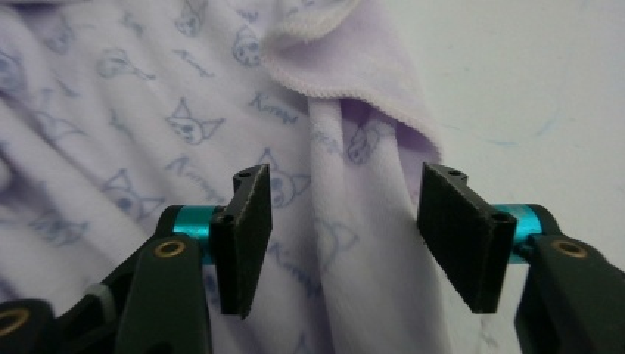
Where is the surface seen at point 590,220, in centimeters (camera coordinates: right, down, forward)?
(11.8, 1.9, 13.5)

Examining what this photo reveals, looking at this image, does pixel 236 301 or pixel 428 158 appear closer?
pixel 236 301

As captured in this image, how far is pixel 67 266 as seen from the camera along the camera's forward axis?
10.9cm

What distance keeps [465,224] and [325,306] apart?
0.05 m

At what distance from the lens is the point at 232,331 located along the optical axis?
9.5 centimetres

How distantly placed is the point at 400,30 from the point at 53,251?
0.20 m

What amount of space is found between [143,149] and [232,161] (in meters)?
0.04

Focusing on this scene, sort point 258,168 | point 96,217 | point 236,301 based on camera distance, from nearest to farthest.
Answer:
point 236,301 < point 258,168 < point 96,217

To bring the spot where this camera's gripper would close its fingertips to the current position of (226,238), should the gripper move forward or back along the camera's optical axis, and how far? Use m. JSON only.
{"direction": "back", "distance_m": 0.042}

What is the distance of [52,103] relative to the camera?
164 mm

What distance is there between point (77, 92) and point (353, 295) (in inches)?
6.83

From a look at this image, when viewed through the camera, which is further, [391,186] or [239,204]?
[391,186]

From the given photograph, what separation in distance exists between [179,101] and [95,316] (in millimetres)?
123

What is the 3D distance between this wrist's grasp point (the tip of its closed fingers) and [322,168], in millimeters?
11

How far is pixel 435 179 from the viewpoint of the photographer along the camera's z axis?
0.298ft

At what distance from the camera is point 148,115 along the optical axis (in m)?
0.15

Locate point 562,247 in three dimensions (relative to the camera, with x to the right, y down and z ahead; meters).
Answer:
(0.054, 0.015, 0.068)

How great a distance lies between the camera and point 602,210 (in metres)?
0.14

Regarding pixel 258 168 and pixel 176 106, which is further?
pixel 176 106

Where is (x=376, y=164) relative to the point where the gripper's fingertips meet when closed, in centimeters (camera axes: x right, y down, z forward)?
(1.5, -1.1, 0.8)

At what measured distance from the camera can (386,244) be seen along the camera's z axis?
106mm

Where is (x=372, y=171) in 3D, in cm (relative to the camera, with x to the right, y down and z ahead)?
(2.3, -0.2, 12.1)

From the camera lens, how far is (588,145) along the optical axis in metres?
0.15

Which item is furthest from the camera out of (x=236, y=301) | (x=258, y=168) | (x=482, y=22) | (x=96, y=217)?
(x=482, y=22)

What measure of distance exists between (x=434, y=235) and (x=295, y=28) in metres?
0.10

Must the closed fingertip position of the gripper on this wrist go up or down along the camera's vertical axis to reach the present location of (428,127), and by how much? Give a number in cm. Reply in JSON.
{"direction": "up", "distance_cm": 2.6}

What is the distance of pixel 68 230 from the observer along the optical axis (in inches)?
4.69
